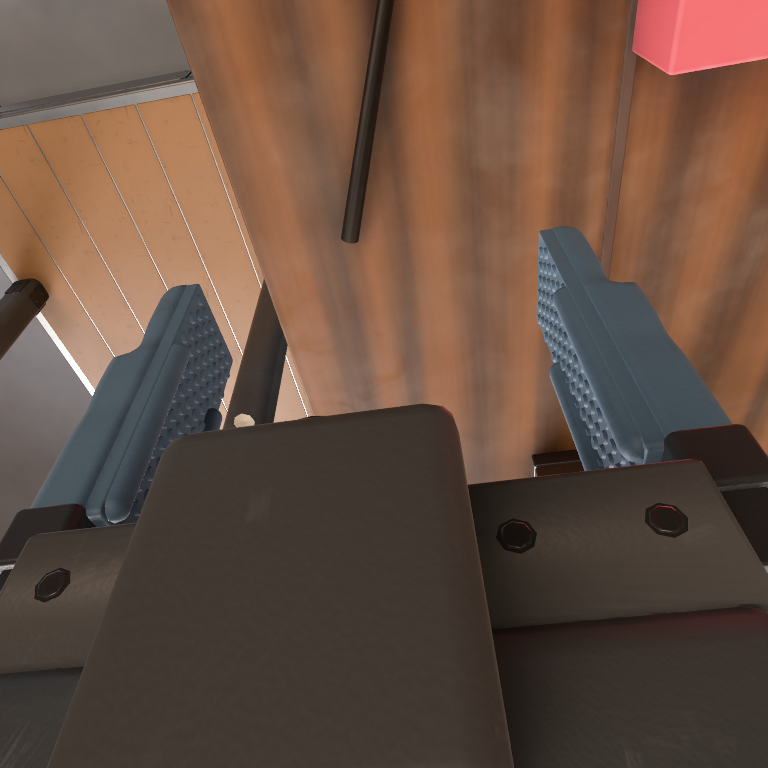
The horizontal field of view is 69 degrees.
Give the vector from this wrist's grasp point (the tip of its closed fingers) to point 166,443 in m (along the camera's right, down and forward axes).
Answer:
(-0.044, 0.037, -0.036)

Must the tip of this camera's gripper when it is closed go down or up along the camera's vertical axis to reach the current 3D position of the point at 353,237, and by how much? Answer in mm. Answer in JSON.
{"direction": "up", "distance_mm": 56}

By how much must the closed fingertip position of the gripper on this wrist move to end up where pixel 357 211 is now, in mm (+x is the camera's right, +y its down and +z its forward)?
(-11, -67, 136)

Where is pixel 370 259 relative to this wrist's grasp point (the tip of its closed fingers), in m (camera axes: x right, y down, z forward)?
(-0.005, -0.049, 0.165)

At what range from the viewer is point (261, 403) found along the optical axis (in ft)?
2.25

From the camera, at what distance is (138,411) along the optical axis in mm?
114

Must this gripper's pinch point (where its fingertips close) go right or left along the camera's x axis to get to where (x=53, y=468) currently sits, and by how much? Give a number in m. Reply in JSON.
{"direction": "left", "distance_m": 0.059}

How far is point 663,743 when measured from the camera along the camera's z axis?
50 mm

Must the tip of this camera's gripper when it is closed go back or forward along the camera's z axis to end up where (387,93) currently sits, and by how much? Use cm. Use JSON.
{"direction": "forward", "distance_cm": 10.7}

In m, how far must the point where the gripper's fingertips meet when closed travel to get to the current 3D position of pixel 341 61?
0.16

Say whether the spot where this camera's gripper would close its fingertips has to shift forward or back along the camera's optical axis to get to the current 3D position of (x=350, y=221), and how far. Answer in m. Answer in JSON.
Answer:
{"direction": "forward", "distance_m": 0.139}

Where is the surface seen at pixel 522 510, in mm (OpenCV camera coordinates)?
(18, 16, 71)

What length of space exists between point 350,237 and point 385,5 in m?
0.11

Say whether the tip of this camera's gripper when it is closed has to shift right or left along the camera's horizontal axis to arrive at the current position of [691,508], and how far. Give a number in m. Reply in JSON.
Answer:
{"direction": "right", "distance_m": 0.040}

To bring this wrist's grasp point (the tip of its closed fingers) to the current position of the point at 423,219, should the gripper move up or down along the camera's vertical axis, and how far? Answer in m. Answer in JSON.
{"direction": "up", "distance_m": 0.067}

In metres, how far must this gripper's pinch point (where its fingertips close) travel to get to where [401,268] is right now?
0.18

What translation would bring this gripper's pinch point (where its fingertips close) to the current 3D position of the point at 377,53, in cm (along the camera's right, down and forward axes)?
(0.0, -12.1, 8.7)

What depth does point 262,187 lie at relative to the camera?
29.3cm
